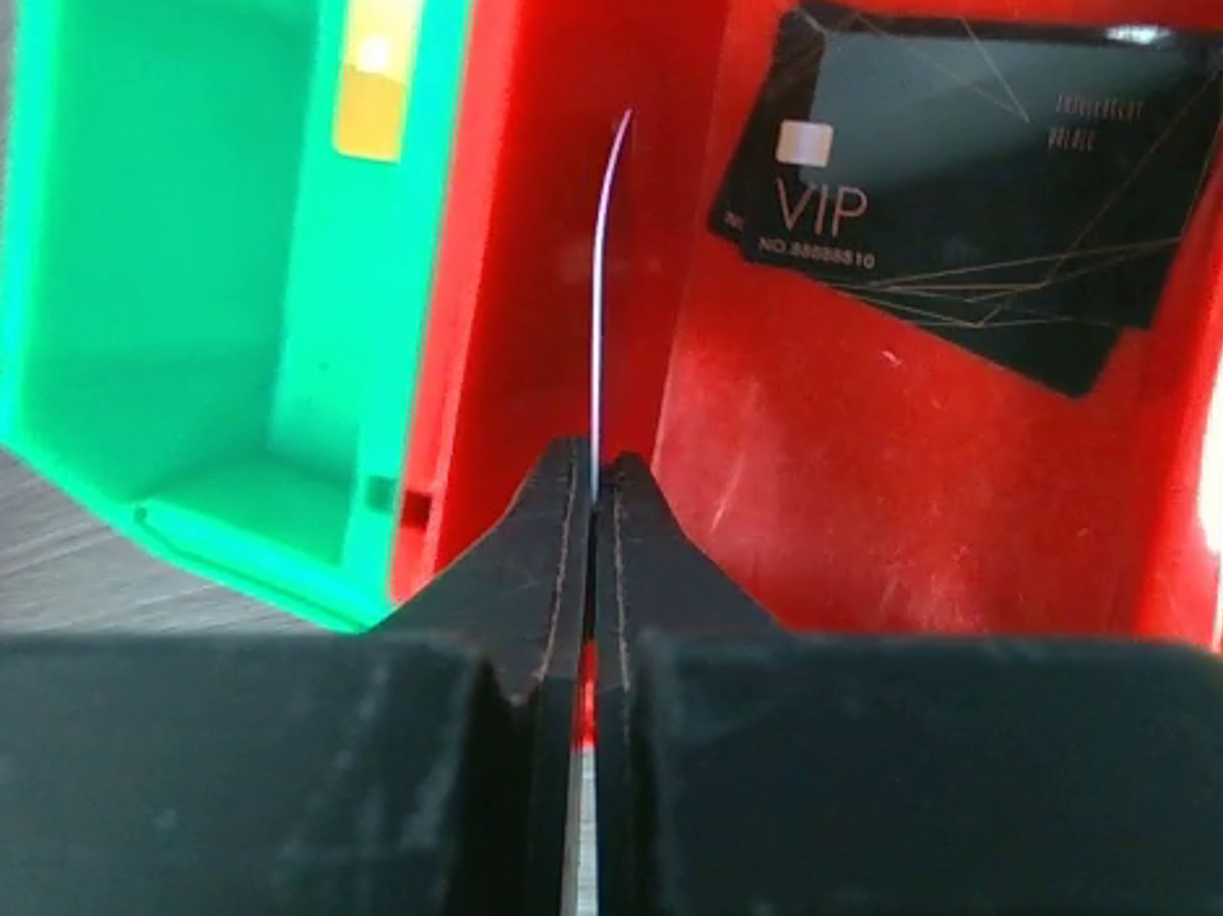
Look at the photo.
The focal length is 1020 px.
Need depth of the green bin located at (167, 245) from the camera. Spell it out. two hundred forty-four millimetres
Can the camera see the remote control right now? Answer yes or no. no
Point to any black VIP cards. (961, 196)
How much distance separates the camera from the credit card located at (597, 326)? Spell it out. one hundred eighty-three millimetres
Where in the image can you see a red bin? (922, 511)
